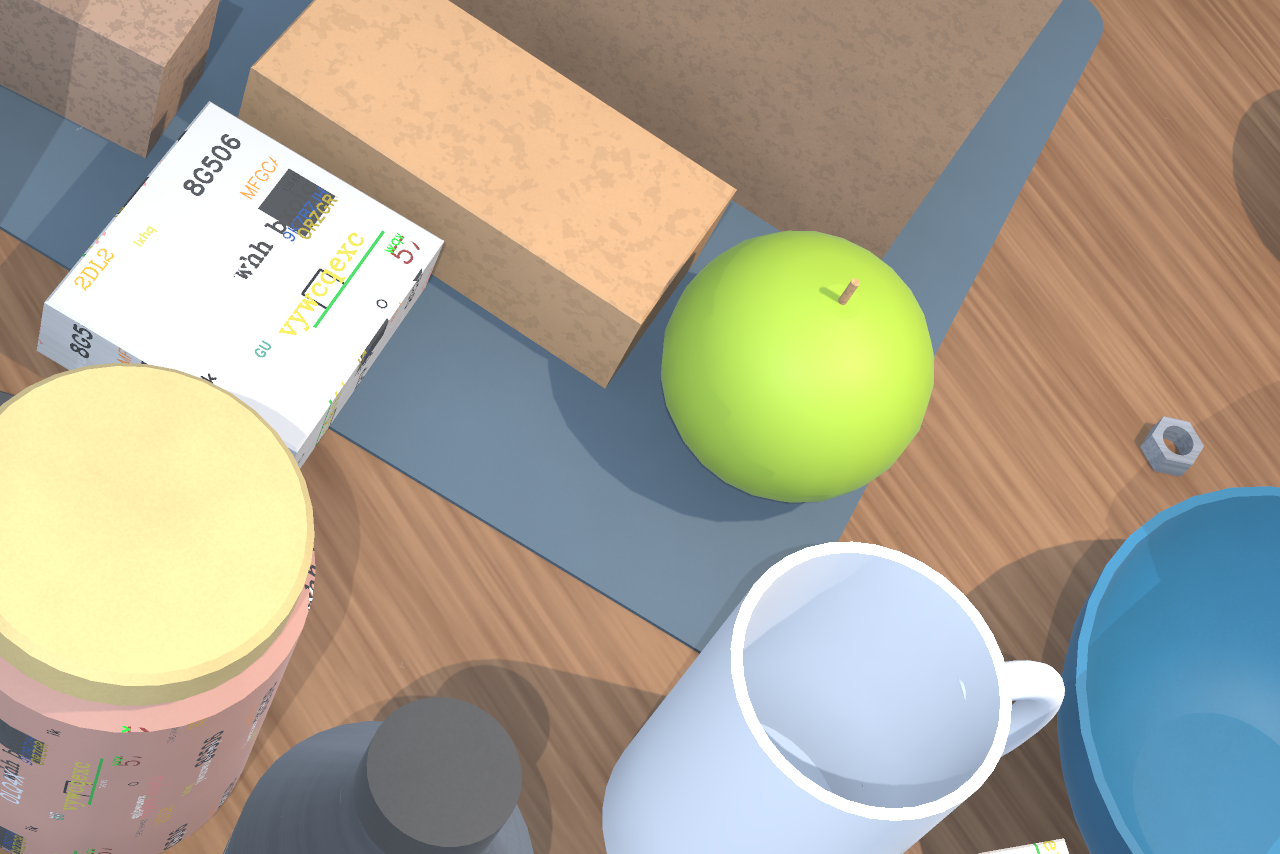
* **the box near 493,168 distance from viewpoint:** 695 mm
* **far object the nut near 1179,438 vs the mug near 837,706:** the nut
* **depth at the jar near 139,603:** 513 mm
